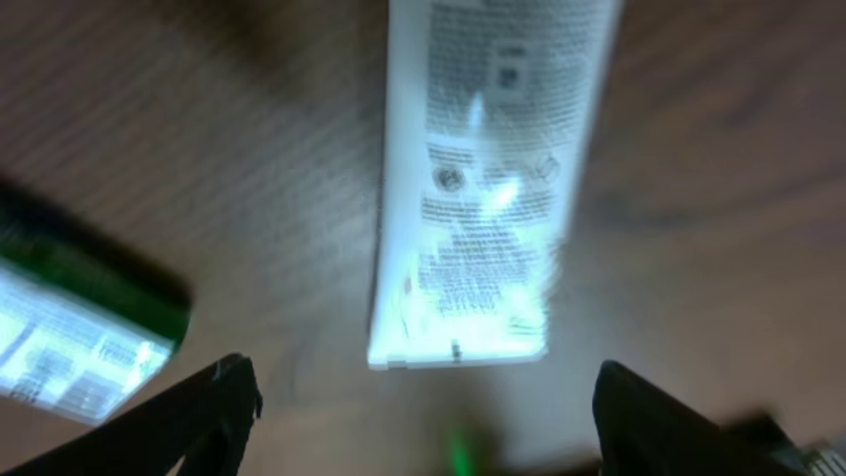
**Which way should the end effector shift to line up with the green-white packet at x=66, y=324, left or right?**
left

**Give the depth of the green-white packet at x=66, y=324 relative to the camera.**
137 mm

